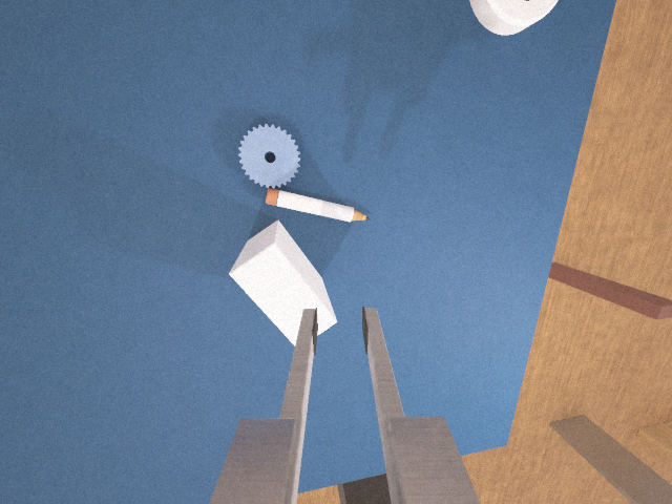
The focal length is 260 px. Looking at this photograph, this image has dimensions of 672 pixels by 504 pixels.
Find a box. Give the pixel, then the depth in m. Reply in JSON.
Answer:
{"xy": [281, 280], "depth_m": 0.180}

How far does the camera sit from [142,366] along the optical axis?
0.276m

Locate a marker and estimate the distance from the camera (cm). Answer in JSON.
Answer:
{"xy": [313, 206], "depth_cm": 24.6}

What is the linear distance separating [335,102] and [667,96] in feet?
6.241

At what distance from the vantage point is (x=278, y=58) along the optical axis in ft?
0.721

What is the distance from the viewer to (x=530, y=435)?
1.748m

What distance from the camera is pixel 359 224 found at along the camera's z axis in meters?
0.276

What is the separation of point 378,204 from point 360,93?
105mm

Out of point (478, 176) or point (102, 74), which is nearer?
point (102, 74)

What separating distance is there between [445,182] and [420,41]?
0.436 feet

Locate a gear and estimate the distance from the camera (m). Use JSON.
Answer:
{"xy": [258, 150], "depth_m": 0.223}

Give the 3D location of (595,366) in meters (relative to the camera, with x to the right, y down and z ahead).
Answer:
(1.694, 0.750, 1.667)

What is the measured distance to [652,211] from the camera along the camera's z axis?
1.375 meters

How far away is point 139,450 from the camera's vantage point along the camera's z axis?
306mm

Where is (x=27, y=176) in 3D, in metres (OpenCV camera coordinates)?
(-0.254, -0.062, 0.211)

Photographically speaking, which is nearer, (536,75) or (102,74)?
(102,74)

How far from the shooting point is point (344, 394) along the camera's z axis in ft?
1.115

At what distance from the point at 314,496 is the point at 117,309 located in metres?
1.884

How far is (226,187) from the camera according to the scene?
0.791ft
